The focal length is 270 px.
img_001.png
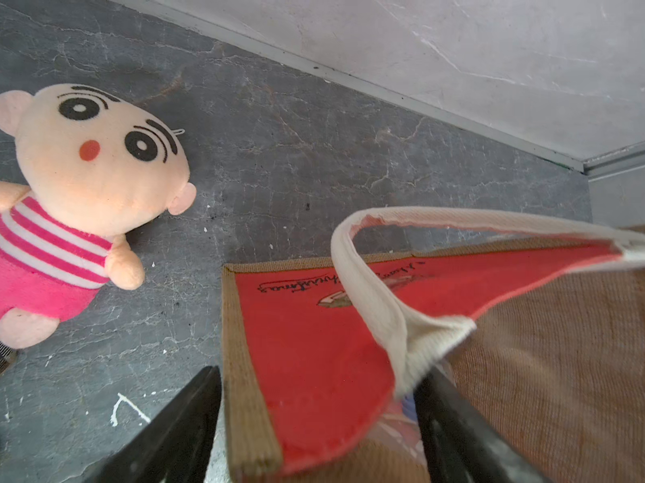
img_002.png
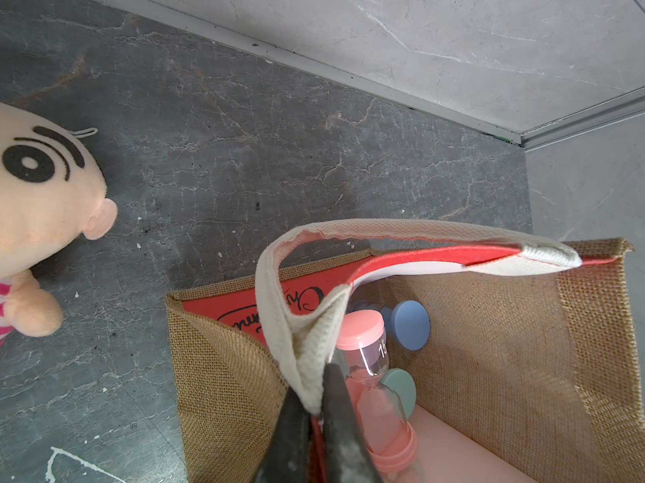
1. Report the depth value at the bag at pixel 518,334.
20.4 centimetres
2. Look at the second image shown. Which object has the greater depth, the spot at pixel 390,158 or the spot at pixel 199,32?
the spot at pixel 390,158
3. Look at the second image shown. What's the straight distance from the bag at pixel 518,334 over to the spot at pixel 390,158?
27.5 centimetres
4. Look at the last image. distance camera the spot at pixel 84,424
22.4 centimetres
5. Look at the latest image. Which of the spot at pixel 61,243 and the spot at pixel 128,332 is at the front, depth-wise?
the spot at pixel 61,243
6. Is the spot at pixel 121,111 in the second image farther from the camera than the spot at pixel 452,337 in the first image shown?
yes
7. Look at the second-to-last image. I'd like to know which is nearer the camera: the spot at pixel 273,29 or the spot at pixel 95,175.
the spot at pixel 95,175
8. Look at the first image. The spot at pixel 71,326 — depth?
24.0 centimetres
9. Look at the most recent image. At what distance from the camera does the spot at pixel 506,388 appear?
22.1 centimetres
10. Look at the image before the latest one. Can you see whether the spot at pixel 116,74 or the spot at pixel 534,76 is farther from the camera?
the spot at pixel 534,76
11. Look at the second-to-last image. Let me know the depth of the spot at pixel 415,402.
9.4 centimetres
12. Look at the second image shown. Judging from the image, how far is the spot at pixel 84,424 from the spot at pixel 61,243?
14.8 centimetres
